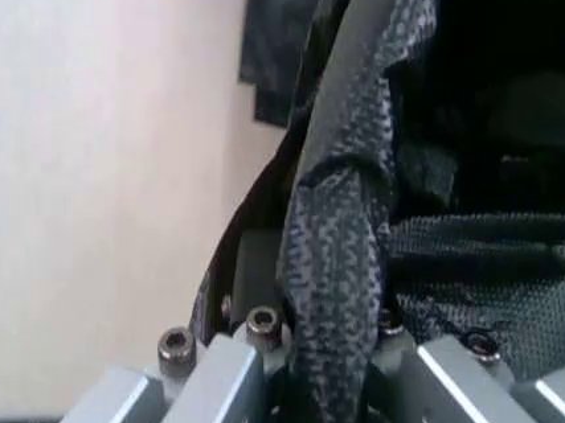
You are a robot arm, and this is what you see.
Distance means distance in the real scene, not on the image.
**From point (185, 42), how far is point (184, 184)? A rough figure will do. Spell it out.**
Ten centimetres.

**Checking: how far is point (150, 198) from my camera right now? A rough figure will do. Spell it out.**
Thirty-eight centimetres.

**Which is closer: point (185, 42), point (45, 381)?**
Point (185, 42).

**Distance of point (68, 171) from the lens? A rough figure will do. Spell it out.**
Thirty-five centimetres.

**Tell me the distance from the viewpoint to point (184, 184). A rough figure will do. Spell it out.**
Thirty-nine centimetres.

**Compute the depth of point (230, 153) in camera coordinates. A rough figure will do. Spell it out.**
Thirty-nine centimetres.

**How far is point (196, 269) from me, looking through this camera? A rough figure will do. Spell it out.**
Forty-two centimetres.

